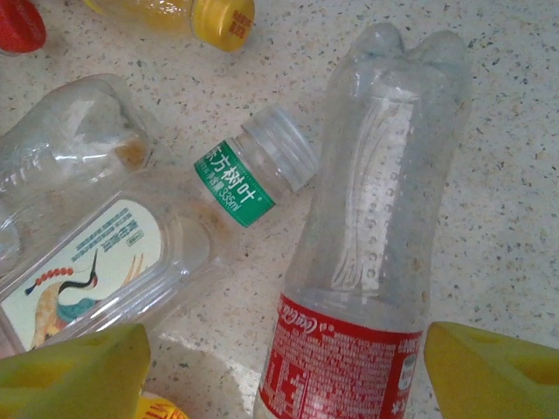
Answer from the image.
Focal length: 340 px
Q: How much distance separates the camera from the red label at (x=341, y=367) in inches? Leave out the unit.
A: 4.8
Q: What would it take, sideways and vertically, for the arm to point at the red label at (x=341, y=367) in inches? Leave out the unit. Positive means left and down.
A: (-0.8, 1.2)
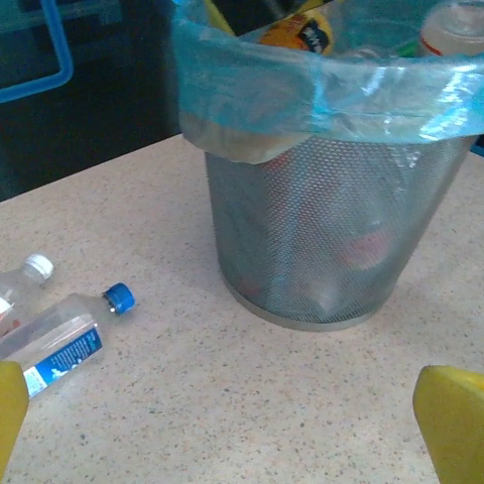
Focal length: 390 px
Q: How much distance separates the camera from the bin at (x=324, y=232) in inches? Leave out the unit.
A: 12.2
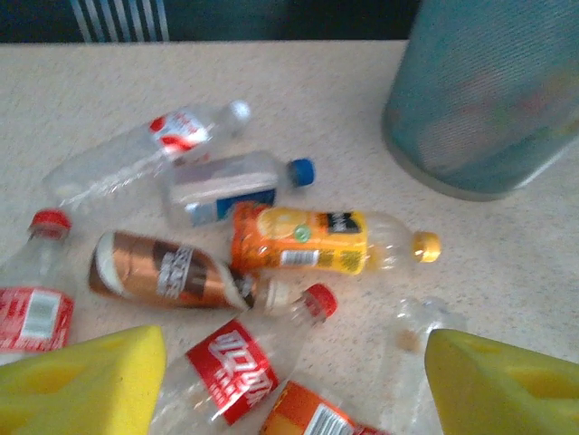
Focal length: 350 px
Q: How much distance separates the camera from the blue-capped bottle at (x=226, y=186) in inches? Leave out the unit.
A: 13.6
